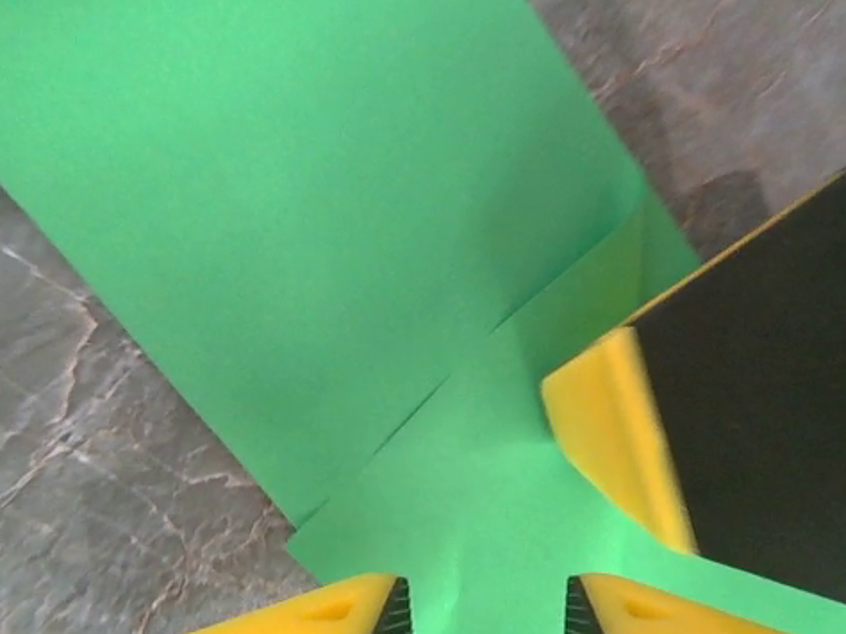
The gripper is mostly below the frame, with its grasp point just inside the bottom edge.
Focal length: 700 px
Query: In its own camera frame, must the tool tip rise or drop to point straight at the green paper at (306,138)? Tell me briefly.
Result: Looks like up.
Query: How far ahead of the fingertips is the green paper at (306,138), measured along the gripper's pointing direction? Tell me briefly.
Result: 5.6 centimetres along the approach axis.
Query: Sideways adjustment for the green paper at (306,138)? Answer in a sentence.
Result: My estimate is 3.2 centimetres to the left.
